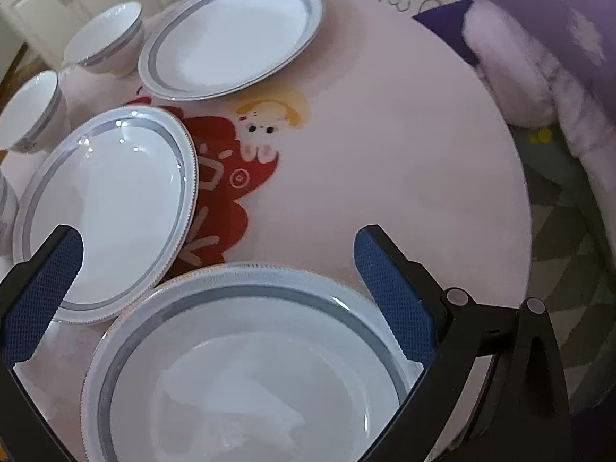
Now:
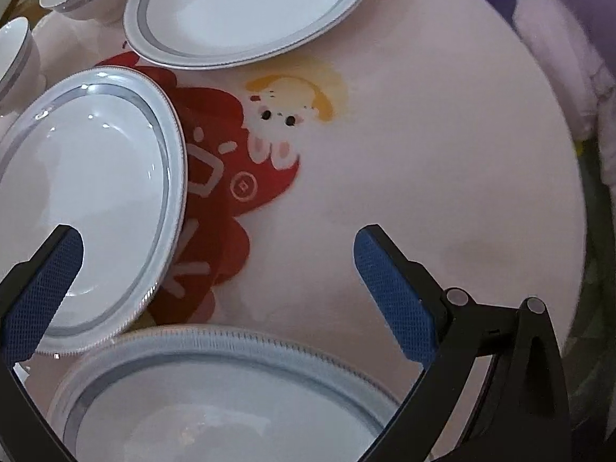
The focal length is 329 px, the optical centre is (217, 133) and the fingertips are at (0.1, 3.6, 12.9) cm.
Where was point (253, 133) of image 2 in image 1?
[243, 142]
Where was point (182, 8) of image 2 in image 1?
[184, 58]
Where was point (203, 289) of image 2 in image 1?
[215, 255]
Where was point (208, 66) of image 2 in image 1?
[204, 97]
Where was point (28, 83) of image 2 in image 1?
[58, 124]
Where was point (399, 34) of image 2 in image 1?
[346, 59]
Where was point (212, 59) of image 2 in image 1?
[208, 91]
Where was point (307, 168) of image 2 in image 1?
[284, 159]
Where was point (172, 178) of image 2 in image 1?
[187, 181]
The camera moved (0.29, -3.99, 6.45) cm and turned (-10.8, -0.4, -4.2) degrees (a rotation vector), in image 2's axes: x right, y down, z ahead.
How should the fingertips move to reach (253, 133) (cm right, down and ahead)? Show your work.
Same point in image 1: (243, 142)
Lens distortion: small
With the camera's turn undone = (243, 142) rotated by (10.8, 0.4, 4.2) degrees = (247, 82)
Shift in y = 82 − 133 = -51 px
Pixels from centre = 82 − 133 = -51 px
Depth = (focal length × move down − pixels from centre × move ahead) ÷ shift = (329 × (-3.99) − (-51) × 6.45) ÷ (-51) = (-1312.71 − (-328.95)) ÷ (-51) = -983.76 ÷ (-51) = 19.3 cm
Right of the camera = (x − centre x) × depth ÷ focal length = (253 − 217) × 19.3 ÷ 329 = 2.1 cm
Down from the camera = (y − centre y) × depth ÷ focal length = (133 − 133) × 19.3 ÷ 329 = 0.0 cm
From the fingertips = (right, down, depth) − fingertips = (2.1, 0.0, 19.3) − (0.1, 3.6, 12.9) = (2.0, -3.6, 6.4) cm
Is that point where the fingertips would close? no
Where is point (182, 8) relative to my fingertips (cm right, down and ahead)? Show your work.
Same point in image 1: (184, 58)
Lens distortion: too large to triangulate
Depth by eye ≈ 26.0 cm
Right of the camera ≈ -2.9 cm
Down from the camera ≈ -10.5 cm
From the fingertips = (right, down, depth) − fingertips = (-2.9, -10.5, 26.0) − (0.1, 3.6, 12.9) = (-3.0, -14.1, 13.1) cm
Is that point where the fingertips would close? no
